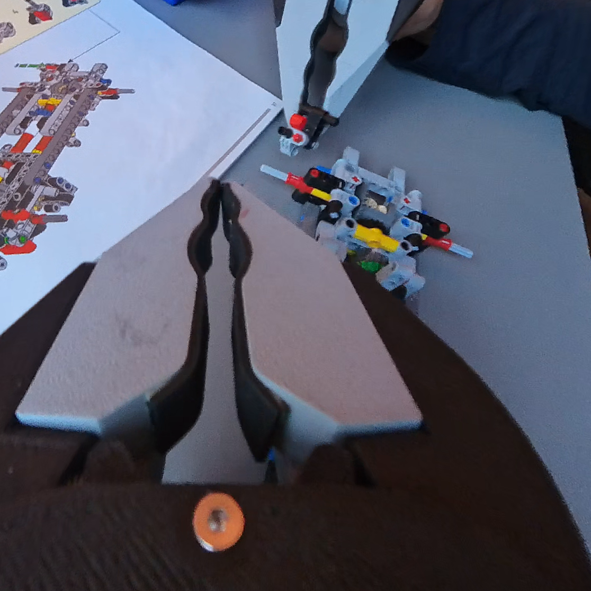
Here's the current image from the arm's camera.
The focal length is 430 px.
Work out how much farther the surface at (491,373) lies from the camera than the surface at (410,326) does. About 0.174m
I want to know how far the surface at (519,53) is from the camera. About 0.359m
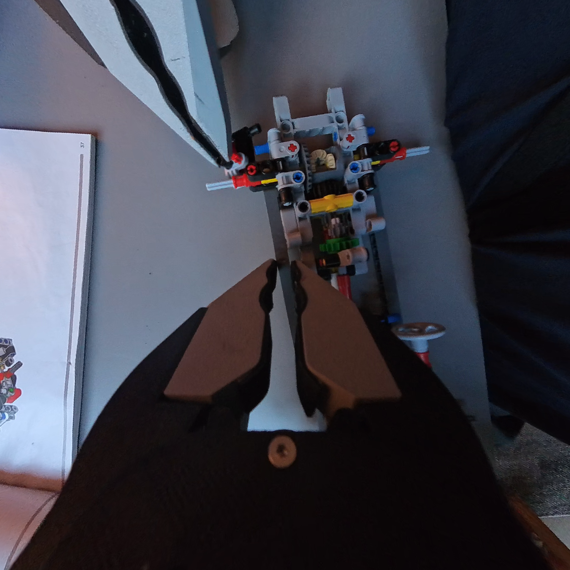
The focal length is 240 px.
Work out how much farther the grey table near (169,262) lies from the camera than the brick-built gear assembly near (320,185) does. About 0.031m
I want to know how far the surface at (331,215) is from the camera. About 0.139m
